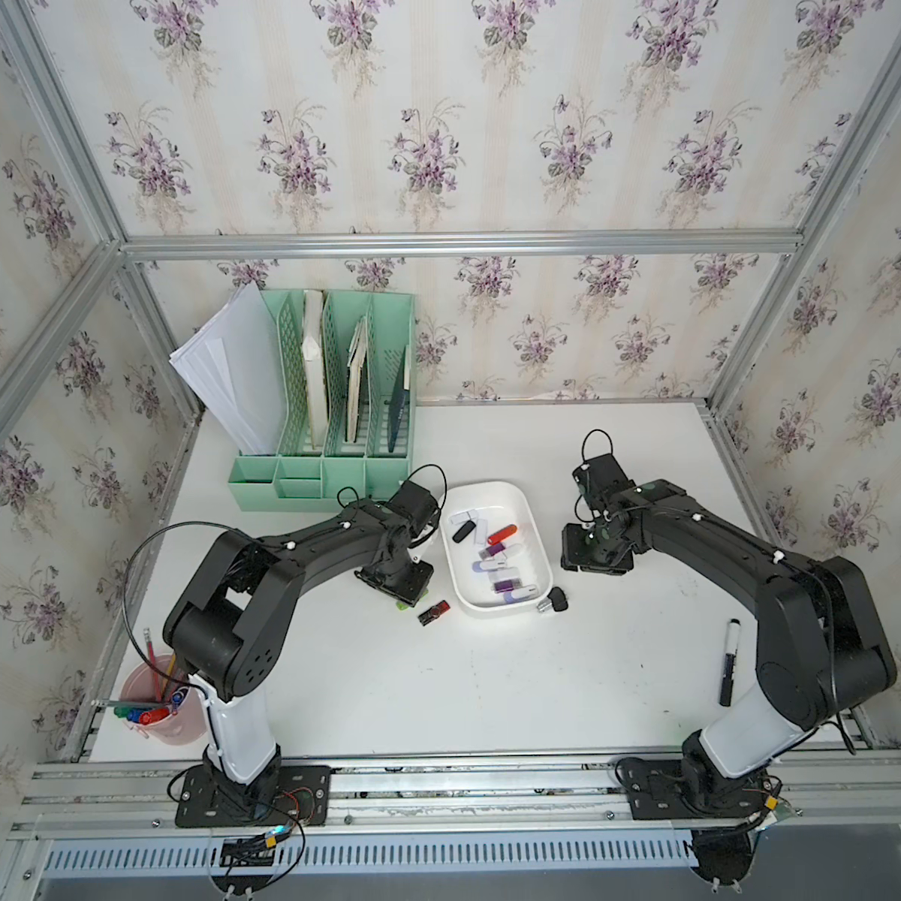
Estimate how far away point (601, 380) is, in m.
1.25
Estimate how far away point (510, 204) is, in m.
0.95
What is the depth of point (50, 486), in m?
0.82
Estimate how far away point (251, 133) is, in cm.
85.3
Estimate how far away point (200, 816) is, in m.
0.73
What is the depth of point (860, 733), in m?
0.82
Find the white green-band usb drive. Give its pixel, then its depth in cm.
(413, 658), 87.1 cm
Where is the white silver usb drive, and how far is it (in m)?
(331, 617), 0.913 m
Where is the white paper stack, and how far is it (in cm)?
(234, 366), 96.7 cm
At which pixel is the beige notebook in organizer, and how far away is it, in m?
(362, 333), 1.067 m
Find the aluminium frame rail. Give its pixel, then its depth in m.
(132, 245), 0.960 m
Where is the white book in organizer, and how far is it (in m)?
(312, 348), 0.940 m
